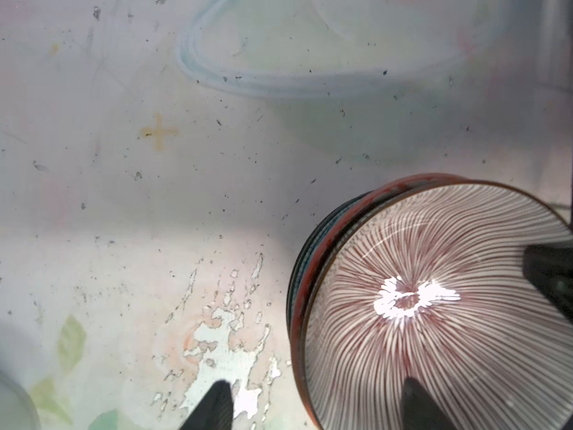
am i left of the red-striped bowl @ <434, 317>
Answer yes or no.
yes

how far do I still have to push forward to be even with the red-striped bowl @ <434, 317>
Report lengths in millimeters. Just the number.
57

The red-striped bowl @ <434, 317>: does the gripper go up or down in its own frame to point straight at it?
down

